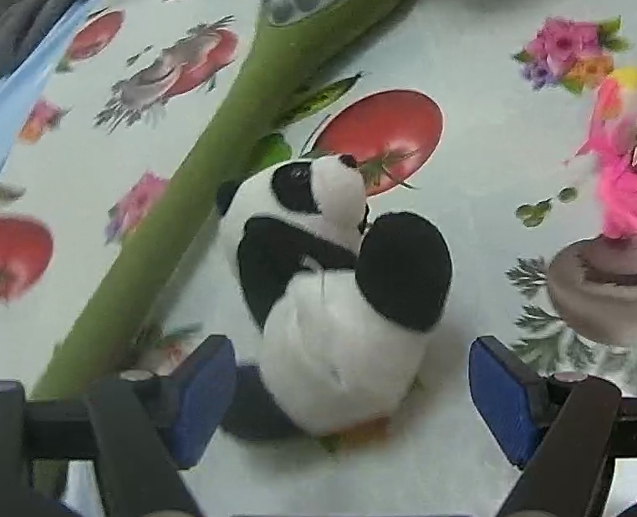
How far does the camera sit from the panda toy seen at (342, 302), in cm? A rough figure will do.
It's about 19 centimetres away.

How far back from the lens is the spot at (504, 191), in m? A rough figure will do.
Somewhere near 0.25 metres.

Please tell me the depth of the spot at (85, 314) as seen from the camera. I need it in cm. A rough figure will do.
It's about 29 centimetres away.

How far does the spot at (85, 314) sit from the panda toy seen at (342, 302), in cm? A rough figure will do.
Somewhere around 16 centimetres.

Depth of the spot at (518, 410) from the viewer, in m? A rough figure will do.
Around 0.10 metres.

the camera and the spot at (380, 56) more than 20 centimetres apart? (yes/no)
Yes.

